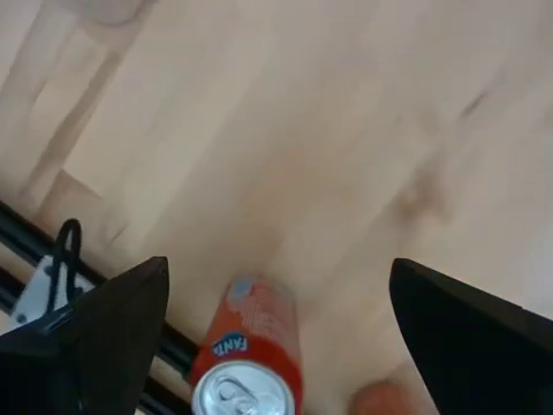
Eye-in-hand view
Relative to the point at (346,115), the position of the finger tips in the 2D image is lower.
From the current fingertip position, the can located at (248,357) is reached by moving 0.3 centimetres left, 8.4 centimetres down and 6.2 centimetres forward.
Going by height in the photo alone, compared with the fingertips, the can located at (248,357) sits lower.
